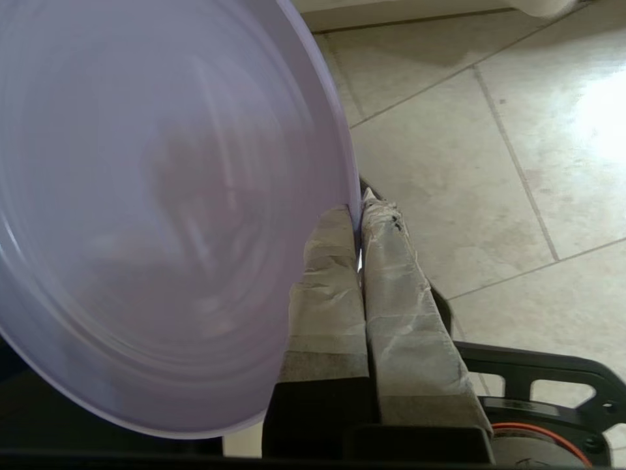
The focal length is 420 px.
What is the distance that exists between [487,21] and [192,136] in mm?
592

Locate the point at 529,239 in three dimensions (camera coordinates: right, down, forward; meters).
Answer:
(0.339, 0.008, 0.645)

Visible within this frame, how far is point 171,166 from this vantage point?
0.180 metres

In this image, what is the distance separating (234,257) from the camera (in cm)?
18.2

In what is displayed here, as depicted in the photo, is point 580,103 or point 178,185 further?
point 580,103

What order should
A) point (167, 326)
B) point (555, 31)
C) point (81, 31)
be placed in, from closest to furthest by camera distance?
point (81, 31)
point (167, 326)
point (555, 31)

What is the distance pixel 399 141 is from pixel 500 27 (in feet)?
0.703

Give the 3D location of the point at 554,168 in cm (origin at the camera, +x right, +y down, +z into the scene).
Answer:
(36.0, -10.0, 61.4)

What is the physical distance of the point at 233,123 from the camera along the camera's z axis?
16.2cm

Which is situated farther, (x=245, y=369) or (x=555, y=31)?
(x=555, y=31)

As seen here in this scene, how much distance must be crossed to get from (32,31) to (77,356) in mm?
136

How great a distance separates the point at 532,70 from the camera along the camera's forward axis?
1.958ft

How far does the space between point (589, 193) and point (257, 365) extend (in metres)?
0.619

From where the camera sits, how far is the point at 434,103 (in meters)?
0.649

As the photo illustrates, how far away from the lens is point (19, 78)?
171 millimetres

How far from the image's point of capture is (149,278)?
198 millimetres

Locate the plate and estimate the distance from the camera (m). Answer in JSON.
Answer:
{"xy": [118, 209], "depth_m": 0.193}

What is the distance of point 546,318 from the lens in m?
0.662
